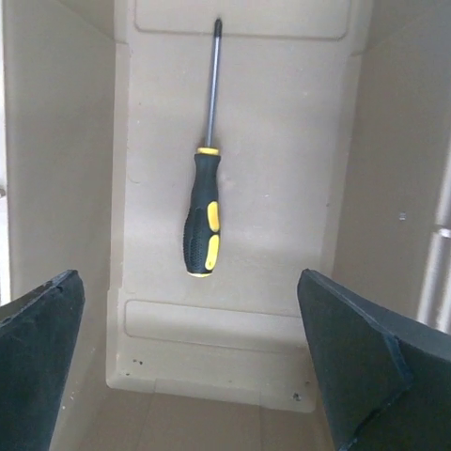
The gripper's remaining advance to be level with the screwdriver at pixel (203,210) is 132 millimeters.
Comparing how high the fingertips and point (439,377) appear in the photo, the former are higher.
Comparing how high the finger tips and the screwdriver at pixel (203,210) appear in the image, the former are lower.
